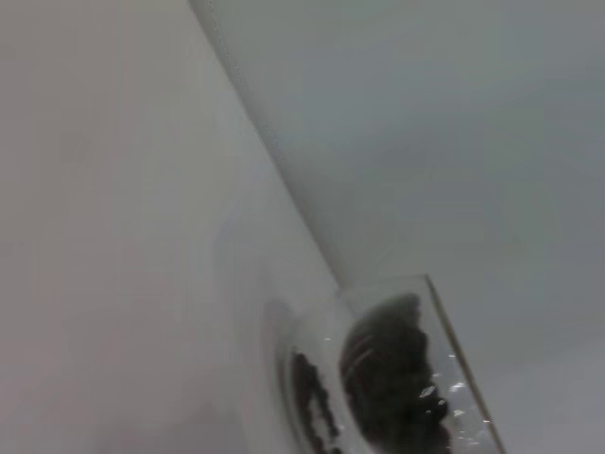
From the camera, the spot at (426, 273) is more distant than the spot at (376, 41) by 3.7 inches.
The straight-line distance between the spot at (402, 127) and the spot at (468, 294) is 6.7 inches.
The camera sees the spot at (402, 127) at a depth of 17.4 inches.
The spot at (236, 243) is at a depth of 13.0 inches.
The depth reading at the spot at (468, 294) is 20.3 inches.
